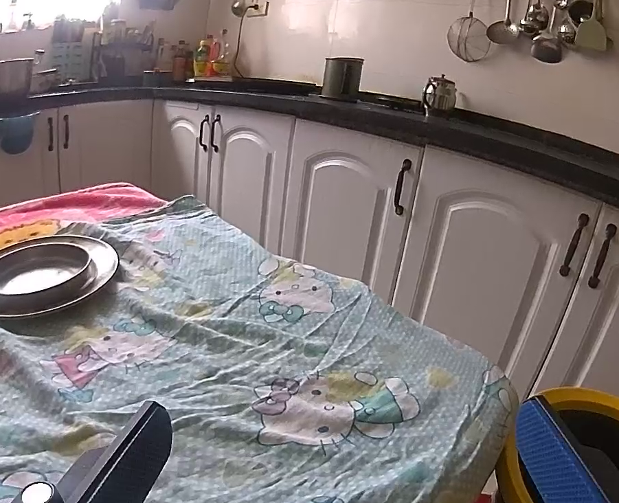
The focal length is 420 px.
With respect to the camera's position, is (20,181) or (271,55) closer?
(20,181)

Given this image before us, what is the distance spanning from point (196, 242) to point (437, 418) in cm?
38.1

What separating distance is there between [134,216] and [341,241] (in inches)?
23.91

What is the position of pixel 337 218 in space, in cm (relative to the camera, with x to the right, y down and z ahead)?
(7.2, -8.6, 108.9)

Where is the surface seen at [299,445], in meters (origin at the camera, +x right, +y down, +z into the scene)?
(-0.008, 0.131, 0.265)

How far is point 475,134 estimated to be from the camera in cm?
77.8

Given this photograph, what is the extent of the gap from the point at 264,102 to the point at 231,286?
2.733ft

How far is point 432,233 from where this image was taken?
905mm

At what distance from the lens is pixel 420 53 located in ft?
4.560

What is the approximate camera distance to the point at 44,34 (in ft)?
5.044

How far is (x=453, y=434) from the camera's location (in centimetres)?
28.2

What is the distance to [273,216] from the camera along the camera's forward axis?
4.139 ft

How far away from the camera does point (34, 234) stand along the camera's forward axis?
1.783 ft

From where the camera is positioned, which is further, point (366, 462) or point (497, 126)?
point (497, 126)

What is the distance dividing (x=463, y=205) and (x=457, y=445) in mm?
652

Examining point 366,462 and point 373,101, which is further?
point 373,101

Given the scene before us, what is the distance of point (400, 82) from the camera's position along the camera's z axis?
1472 millimetres
